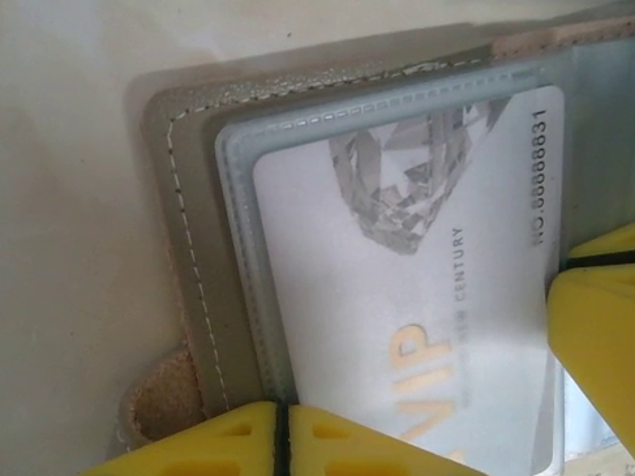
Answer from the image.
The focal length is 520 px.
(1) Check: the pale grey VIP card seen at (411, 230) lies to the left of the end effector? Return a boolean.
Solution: false
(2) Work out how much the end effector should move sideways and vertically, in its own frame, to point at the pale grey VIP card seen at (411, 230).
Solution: 0.021 metres to the right; 0.036 metres up
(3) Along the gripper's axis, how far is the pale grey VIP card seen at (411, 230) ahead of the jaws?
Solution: 0.009 metres
